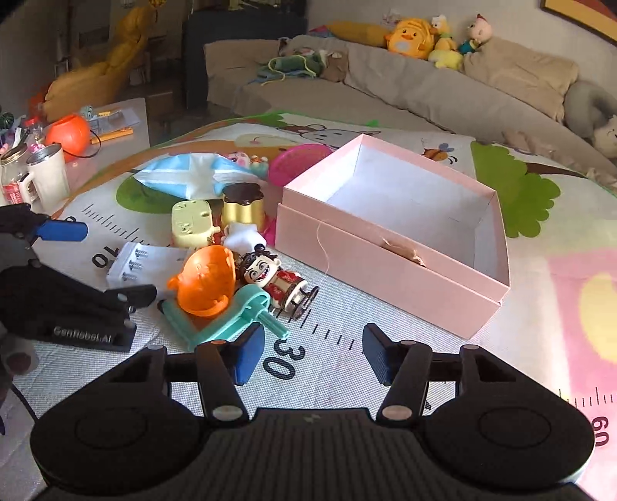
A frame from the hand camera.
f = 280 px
Distance from camera: which is greater, the orange toy at pixel (x=204, y=281) or the gold jar at pixel (x=242, y=204)? Answer in a sentence. The gold jar sits farther back.
is the surface at (x=294, y=296) closer than 40 centimeters to the camera Yes
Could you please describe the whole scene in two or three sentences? A pink box with a white interior sits on a light, patterned mat next to a cluster of small colourful items, including an orange cup-like piece, a teal piece and a little figurine. Black gripper parts with blue pads reach in from the bottom and left of the view. A sofa with cushions and plush toys stands in the background.
What distance separates the point at pixel (x=297, y=162) from the camera in centimeters? Tell me briefly. About 35.0 centimeters.
Estimate the true distance between the white battery charger at pixel (x=146, y=262) and the gold jar at pixel (x=242, y=204). I need it in centimeters. Answer in a sentence. It comes to 10.1 centimeters.
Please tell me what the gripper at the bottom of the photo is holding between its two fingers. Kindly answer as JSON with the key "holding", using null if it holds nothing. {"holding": null}
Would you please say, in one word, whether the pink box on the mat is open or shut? Open
